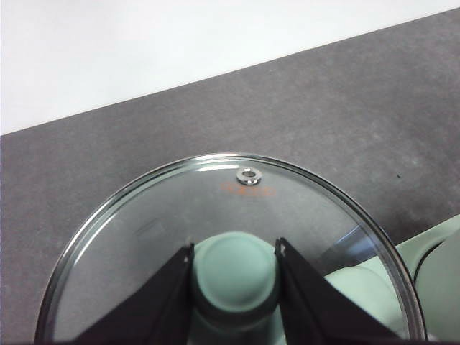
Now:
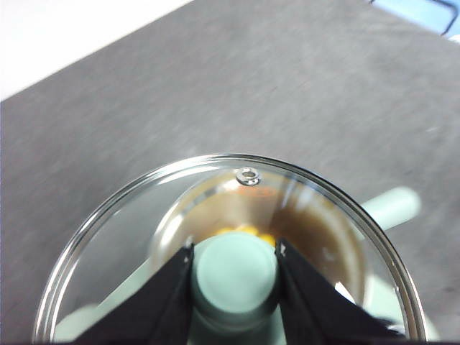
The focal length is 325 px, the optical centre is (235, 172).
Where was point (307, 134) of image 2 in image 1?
out of view
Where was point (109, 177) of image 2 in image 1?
[335, 160]
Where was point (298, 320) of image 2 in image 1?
on the gripper
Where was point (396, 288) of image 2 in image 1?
moved
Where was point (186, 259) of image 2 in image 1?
on the gripper
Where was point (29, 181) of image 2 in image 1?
[267, 142]
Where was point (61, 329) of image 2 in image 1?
moved
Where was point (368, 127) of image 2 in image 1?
out of view
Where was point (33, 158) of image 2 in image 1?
[271, 124]
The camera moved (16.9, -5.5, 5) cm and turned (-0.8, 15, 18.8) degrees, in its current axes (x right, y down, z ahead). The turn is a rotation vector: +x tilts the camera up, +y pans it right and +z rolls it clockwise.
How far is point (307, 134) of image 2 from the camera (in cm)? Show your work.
In image 1: out of view, so can't triangulate
Depth by eye ≈ 49.3 cm
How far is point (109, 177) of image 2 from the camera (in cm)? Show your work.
In image 1: (335, 160)
Lens distortion: small
Corrected for the turn = (335, 160) rotated by (0.8, -15, -18.8) degrees = (239, 139)
Parallax in x = 239 - 109 = 130 px
Pixels from centre = 239 - 235 = 4 px
Depth = (focal length × move right - pixels from centre × move ahead) / parallax = (325 × 16.9 - 4 × 5) / 130 = (5492.5 - 20) / 130 = 5472.5 / 130 = 42.1 cm
